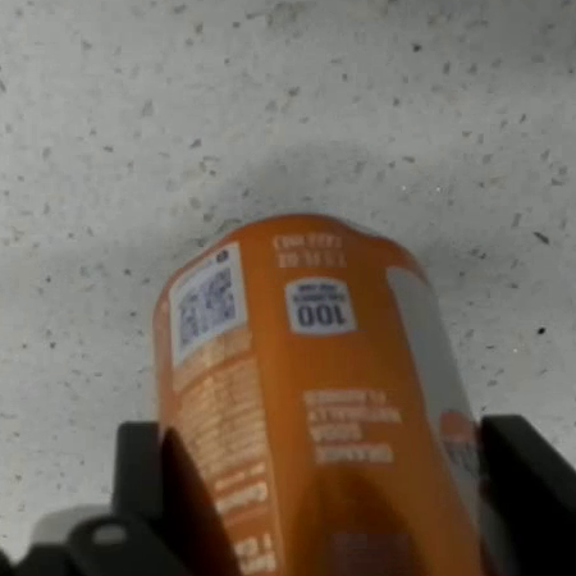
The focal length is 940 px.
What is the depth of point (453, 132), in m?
0.239
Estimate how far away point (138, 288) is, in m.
0.267
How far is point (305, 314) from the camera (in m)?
0.151
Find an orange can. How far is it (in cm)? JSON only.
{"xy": [336, 432], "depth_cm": 13.6}
